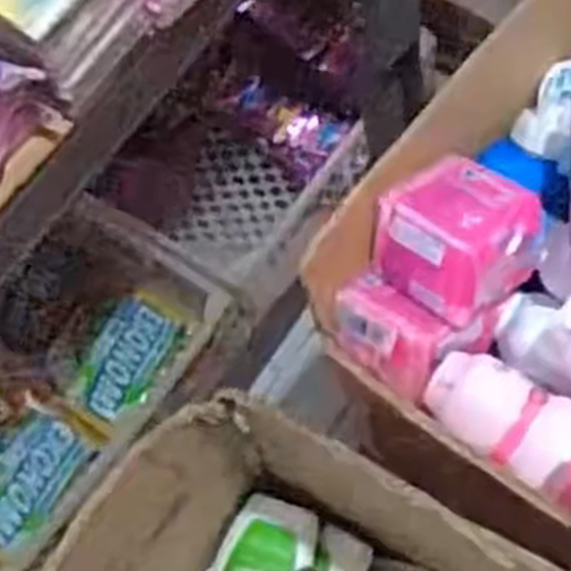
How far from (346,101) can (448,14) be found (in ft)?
0.707

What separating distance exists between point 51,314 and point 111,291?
0.074 metres

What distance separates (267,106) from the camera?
138.0 centimetres

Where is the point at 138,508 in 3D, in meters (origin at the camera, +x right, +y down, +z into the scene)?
(-0.082, 0.125, 0.633)

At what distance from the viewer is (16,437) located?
1279 mm

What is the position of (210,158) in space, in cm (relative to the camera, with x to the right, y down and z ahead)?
(-9.4, -16.2, 139.0)

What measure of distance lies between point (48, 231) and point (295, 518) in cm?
66.5

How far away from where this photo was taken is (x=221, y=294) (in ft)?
3.915

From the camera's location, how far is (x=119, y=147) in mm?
1367

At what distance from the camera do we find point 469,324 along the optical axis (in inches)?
25.58

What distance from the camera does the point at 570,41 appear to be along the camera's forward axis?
2.458ft

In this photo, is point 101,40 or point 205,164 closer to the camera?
point 101,40

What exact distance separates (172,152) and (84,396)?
12.64 inches

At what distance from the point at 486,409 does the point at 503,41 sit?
241mm

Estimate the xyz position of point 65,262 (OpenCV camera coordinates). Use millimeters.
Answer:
(-263, -29, 1338)

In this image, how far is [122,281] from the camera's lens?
1327mm

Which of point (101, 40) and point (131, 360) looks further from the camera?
point (131, 360)

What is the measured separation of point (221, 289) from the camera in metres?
1.196

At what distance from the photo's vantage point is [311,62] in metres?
1.360

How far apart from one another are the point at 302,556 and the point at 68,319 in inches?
24.81
